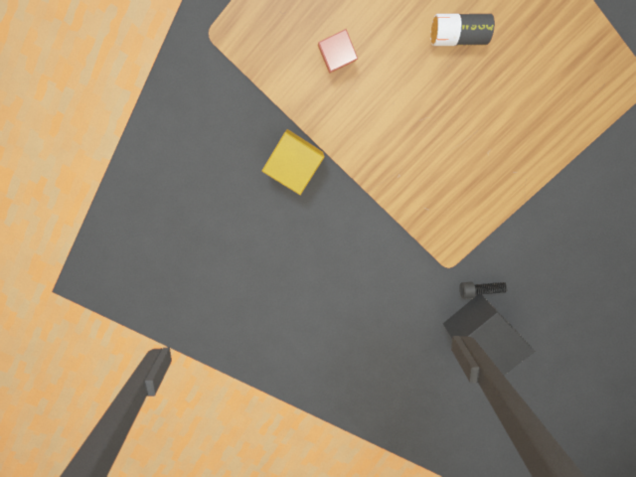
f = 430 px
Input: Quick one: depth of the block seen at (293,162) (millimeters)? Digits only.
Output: 400
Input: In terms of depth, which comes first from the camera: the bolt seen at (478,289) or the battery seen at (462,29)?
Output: battery
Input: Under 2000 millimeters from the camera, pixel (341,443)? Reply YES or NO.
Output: YES
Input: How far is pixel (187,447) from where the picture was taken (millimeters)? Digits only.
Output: 1315
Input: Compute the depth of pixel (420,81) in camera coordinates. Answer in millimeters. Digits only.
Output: 418
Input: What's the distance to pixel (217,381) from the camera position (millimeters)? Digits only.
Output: 1244
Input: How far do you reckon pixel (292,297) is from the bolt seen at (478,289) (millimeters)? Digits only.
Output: 207
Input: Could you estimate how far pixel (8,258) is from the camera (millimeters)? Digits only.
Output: 1116
